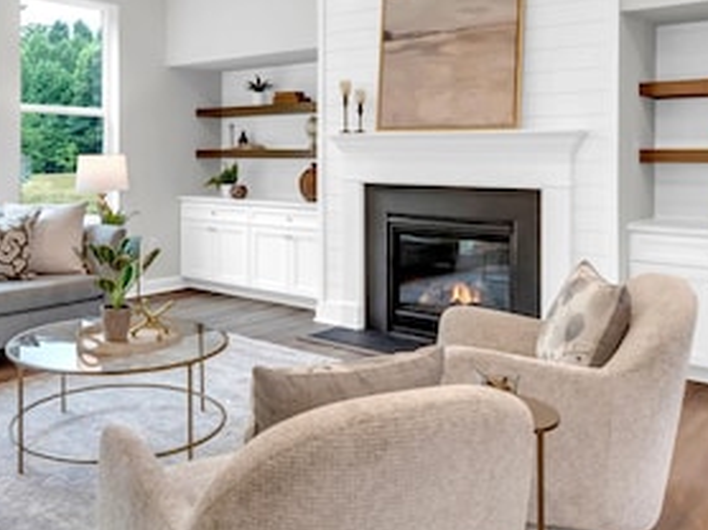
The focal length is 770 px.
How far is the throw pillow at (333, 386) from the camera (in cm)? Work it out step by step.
Edge pixels: (250, 402), (442, 349)
Actual size ≈ 40.3 cm
Size in pixels = √((442 - 250)² + (402 - 349)²) = 199 px
Distance from the camera = focal length · actual size / size in pixels = 770 · 40.3 / 199 = 155.9 cm
